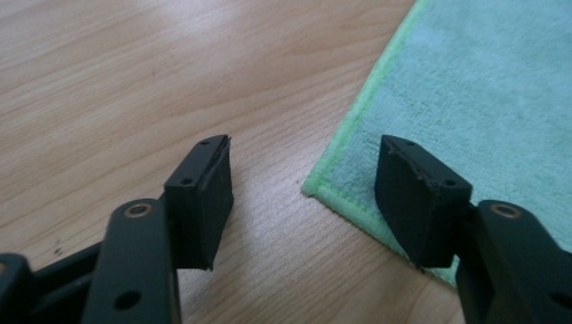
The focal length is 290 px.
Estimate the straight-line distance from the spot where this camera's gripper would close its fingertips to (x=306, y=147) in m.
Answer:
0.01

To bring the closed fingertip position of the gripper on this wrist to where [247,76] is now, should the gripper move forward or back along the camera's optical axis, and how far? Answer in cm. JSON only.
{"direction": "forward", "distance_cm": 2.0}

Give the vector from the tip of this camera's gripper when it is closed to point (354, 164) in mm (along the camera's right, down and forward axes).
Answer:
(17, -1, 2)

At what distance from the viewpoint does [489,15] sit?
0.489 ft

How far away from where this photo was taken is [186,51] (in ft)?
0.45

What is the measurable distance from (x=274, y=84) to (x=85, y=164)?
83 mm

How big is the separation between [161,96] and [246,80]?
0.123 ft

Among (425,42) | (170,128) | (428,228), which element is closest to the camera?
(428,228)

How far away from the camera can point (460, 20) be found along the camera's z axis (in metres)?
0.15

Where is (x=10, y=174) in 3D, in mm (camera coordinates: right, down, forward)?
(-106, 5, 112)

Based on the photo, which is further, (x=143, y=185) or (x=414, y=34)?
(x=414, y=34)

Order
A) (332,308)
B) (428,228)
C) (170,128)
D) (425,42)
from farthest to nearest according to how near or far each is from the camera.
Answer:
(425,42)
(170,128)
(332,308)
(428,228)

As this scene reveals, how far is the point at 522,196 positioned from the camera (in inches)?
4.30

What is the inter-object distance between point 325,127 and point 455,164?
53 mm

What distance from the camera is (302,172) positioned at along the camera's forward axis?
11.3cm

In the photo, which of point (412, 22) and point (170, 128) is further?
point (412, 22)

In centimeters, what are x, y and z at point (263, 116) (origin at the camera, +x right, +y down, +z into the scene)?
(-0.9, -1.9, 12.3)

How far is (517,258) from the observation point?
5.5 centimetres

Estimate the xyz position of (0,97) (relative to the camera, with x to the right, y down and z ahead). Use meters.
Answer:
(-0.124, -0.028, 0.127)

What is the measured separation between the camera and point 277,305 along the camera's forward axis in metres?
0.09

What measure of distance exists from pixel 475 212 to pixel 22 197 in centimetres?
14.9

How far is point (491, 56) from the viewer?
13.8 cm

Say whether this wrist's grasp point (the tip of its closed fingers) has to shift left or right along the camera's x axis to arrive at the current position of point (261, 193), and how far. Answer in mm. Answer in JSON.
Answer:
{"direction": "left", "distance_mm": 19}

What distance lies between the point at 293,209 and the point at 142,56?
0.10 meters

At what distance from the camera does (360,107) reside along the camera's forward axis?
125mm

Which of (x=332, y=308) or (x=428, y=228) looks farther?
(x=332, y=308)
